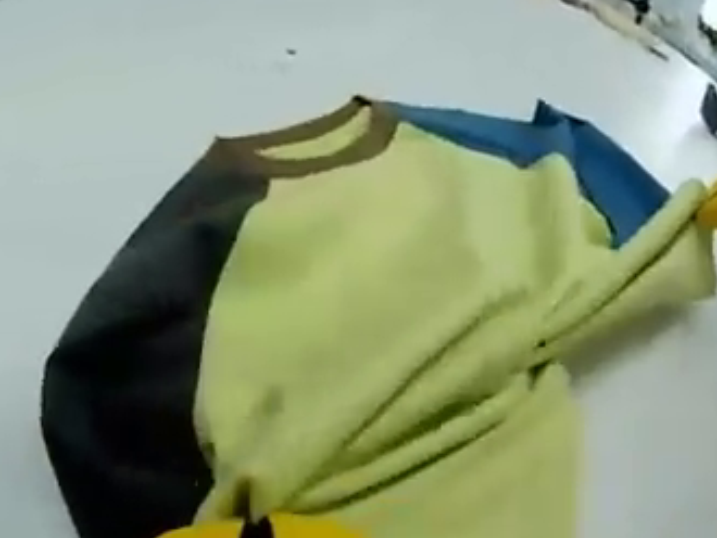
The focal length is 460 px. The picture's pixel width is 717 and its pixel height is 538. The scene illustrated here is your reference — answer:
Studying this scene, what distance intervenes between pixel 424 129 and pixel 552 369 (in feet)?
0.679

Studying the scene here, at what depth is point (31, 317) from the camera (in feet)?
0.579

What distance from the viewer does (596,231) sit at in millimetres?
298

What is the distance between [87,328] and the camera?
0.464 feet

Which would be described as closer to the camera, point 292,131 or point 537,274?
point 537,274

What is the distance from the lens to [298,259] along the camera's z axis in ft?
0.708

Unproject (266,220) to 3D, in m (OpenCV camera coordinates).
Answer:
(-0.044, -0.024, 0.217)

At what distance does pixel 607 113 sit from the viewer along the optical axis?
1.641 feet

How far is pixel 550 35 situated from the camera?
0.706m

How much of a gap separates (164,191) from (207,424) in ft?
0.497

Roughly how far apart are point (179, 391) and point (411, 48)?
44.6 centimetres

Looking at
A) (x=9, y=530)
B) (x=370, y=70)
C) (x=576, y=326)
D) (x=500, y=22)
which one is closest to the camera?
(x=9, y=530)

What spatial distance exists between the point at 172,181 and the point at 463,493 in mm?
225

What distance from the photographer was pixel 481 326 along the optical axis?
0.608 ft

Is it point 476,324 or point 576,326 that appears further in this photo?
point 576,326

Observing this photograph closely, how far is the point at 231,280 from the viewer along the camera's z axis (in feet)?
0.639

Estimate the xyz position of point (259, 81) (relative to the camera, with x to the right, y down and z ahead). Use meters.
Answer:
(-0.074, -0.157, 0.354)

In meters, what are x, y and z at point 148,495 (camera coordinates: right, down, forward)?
(-0.062, 0.070, 0.118)

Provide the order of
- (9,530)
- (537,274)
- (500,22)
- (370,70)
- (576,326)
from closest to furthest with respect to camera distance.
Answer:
(9,530), (576,326), (537,274), (370,70), (500,22)

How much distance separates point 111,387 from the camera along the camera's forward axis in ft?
0.445

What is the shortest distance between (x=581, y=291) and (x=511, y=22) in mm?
658

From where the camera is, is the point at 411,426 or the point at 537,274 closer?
the point at 411,426

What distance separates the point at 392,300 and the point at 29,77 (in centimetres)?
39.3
